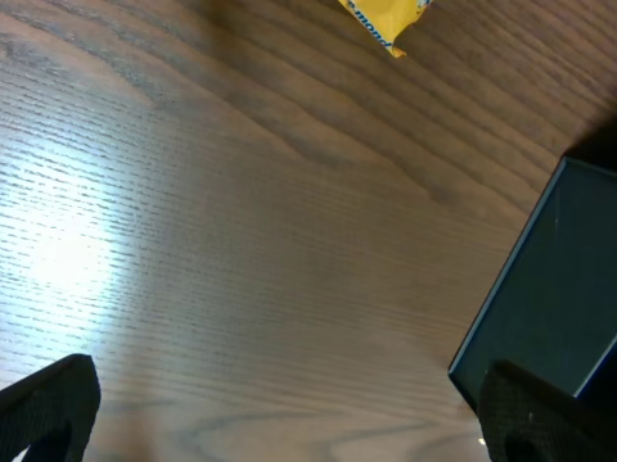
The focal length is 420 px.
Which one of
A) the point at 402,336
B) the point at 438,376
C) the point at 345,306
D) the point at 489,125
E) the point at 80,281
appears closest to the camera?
the point at 80,281

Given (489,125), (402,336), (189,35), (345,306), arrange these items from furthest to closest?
1. (402,336)
2. (345,306)
3. (489,125)
4. (189,35)

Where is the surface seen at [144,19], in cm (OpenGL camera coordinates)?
(-6.9, 8.9, -17.1)

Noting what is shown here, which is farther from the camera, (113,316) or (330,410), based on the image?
(330,410)

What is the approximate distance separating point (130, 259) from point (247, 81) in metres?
0.11

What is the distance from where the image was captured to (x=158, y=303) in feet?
0.77

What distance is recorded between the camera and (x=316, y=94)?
20.5 centimetres

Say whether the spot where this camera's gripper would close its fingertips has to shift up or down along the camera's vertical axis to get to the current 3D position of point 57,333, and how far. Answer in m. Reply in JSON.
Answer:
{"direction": "down", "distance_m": 0.024}

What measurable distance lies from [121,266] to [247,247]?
0.07 m

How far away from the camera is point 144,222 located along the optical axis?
211 mm

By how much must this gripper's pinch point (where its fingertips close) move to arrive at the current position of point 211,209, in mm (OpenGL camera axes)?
(-45, 45, -123)

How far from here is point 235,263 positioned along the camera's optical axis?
0.24 metres

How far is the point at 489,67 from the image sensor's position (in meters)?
0.22

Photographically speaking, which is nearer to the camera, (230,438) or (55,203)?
(55,203)

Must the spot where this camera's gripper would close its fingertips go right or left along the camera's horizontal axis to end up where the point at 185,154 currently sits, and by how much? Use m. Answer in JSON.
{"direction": "left", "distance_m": 0.054}

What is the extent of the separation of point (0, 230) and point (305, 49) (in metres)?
0.17

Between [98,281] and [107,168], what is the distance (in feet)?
0.21

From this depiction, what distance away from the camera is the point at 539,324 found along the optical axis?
254 mm

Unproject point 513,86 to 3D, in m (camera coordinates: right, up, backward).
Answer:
(0.112, 0.079, -0.233)

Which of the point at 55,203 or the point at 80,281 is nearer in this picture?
the point at 55,203

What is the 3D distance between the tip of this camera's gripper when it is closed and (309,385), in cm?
21.7

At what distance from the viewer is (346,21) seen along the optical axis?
0.19 metres

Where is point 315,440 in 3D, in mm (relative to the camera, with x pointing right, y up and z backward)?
(5, -166, -329)

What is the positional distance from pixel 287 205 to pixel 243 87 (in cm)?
6.6

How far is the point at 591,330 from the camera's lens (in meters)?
0.22

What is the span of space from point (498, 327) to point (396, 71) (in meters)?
0.19

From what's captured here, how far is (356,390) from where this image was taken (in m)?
0.31
